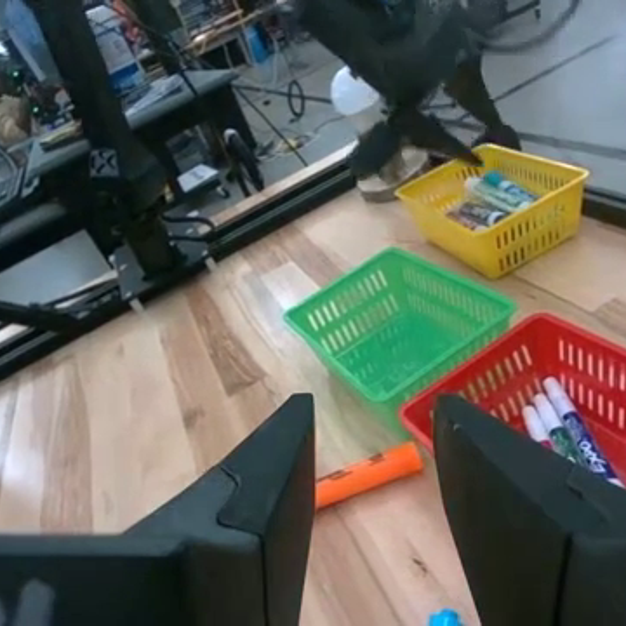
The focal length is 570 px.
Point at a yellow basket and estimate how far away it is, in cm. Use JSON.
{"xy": [498, 249], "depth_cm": 46.0}
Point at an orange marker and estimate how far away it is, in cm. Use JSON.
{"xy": [393, 463], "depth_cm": 34.5}
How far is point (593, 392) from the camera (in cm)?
32.2
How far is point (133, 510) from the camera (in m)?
0.421
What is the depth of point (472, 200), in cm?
55.9
